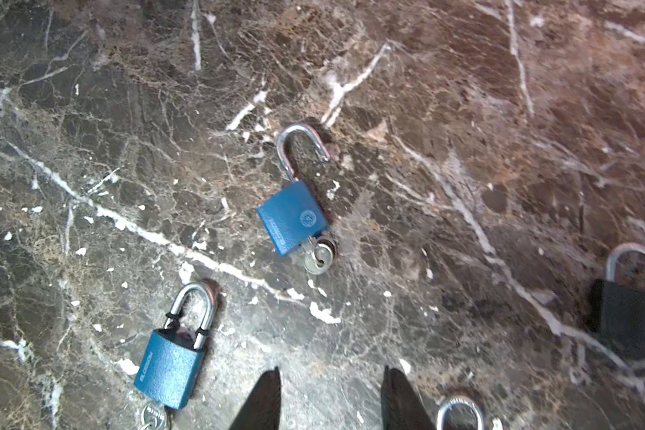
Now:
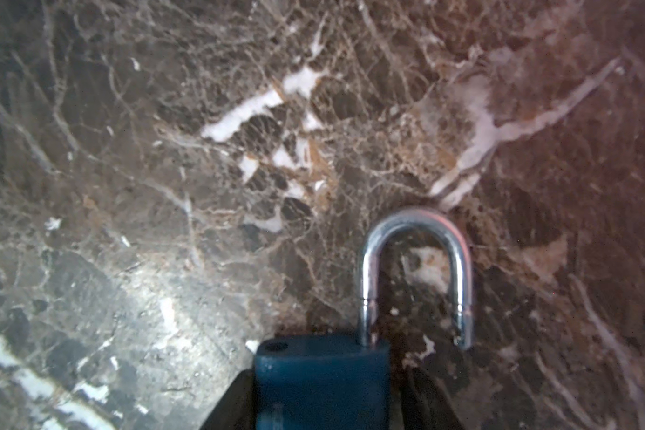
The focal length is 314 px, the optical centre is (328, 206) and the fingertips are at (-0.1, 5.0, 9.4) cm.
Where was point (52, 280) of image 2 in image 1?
[178, 204]
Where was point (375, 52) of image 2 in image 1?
[286, 76]
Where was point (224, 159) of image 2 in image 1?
[236, 135]
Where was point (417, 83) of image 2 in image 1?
[305, 81]
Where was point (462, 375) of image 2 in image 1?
[355, 192]
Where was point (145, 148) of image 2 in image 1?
[205, 141]
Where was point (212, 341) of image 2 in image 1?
[244, 209]
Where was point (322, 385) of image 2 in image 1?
[285, 199]
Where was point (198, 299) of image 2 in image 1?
[236, 194]
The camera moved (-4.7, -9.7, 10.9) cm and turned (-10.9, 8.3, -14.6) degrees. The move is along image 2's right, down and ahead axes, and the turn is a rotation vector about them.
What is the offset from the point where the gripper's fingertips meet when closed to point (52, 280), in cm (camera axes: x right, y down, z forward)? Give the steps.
Same point in image 1: (178, 204)
Lens distortion: small
With the camera's turn undone = (178, 204) rotated by (10.9, -8.3, 14.6) degrees = (126, 92)
Disparity in y = 92 − 280 = -188 px
Pixels from centre = 92 − 206 = -114 px
Depth = (focal length × move down − pixels from centre × move ahead) / disparity = (314 × (-9.7) − (-114) × 10.9) / (-188) = (-3045.8 − (-1242.6)) / (-188) = -1803.2 / (-188) = 9.6 cm
Right of the camera ≈ -8.5 cm
Down from the camera ≈ 2.1 cm
Offset = (right, down, depth) − fingertips = (-8.5, 2.1, 9.6) − (-0.1, 5.0, 9.4) = (-8.4, -2.9, 0.2) cm
Between the fingers? no
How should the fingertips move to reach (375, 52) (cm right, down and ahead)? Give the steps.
Same point in image 1: (286, 76)
Lens distortion: small
With the camera's turn undone = (286, 76) rotated by (10.9, -8.3, 14.6) degrees = (279, -19)
Disparity in x = 279 − 375 = -96 px
Pixels from centre = 279 − 328 = -49 px
Depth = (focal length × move right − pixels from centre × move ahead) / disparity = (314 × (-4.7) − (-49) × 10.9) / (-96) = (-1475.8 − (-534.1)) / (-96) = -941.7 / (-96) = 9.8 cm
Right of the camera ≈ 1.5 cm
Down from the camera ≈ -4.6 cm
Offset = (right, down, depth) − fingertips = (1.5, -4.6, 9.8) − (-0.1, 5.0, 9.4) = (1.6, -9.6, 0.4) cm
Between the fingers? no
